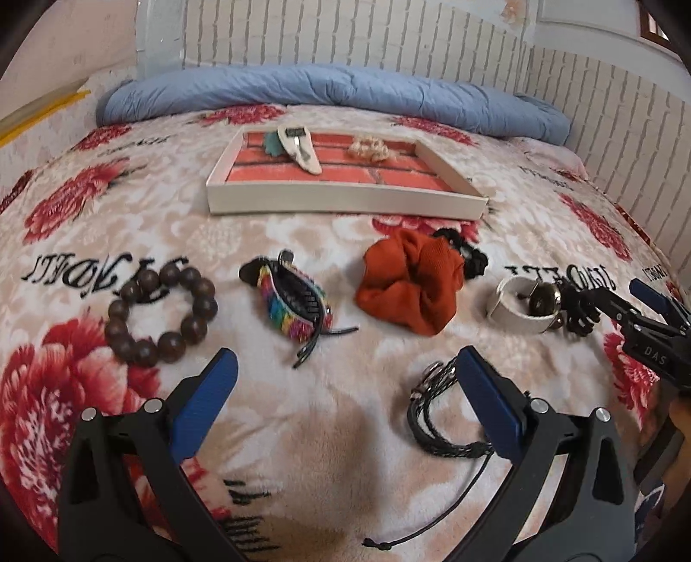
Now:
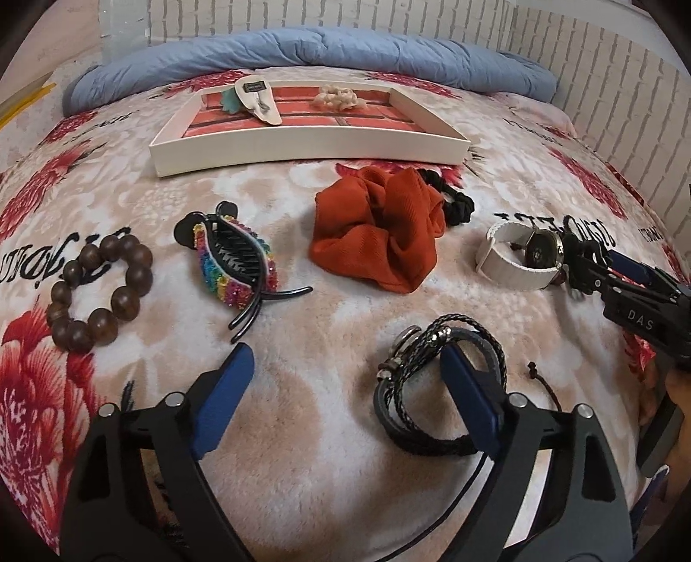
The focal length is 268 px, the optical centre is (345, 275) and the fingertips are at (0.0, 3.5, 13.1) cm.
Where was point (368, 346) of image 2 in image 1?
[401, 375]
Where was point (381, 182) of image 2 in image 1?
[414, 243]
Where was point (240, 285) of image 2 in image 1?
[304, 323]
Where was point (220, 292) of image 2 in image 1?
[284, 326]
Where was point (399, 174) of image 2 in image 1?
[430, 240]
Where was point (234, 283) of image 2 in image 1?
[299, 321]
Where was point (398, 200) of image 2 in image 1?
[430, 264]
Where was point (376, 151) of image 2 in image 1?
[406, 209]
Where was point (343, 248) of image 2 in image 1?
[386, 299]
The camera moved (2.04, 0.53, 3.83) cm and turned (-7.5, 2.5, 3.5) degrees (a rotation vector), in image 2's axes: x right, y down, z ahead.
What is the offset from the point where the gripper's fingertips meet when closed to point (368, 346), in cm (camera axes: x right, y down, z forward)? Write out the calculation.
Same point in image 1: (401, 375)
Lens distortion: too large to triangulate
Depth by eye ≈ 12.5 cm
Right of the camera = (x - centre x) * depth / focal length = (368 - 345) * 12.5 / 268 = 1.1 cm
Down from the camera = (y - centre y) * depth / focal length = (346 - 275) * 12.5 / 268 = 3.3 cm
From the fingertips = (right, down, depth) - fingertips = (1.1, 3.3, 12.5) - (0.0, 3.5, 13.1) = (1.1, -0.2, -0.6) cm
Would closing now pinch that exact spot? yes
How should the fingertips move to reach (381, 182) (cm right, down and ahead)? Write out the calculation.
Same point in image 1: (414, 243)
Lens distortion: too large to triangulate
Depth by eye ≈ 17.3 cm
Right of the camera ≈ 2.4 cm
Down from the camera ≈ -6.3 cm
From the fingertips = (right, down, depth) - fingertips = (2.4, -6.3, 17.3) - (0.0, 3.5, 13.1) = (2.4, -9.8, 4.2) cm
Would closing now pinch that exact spot? no
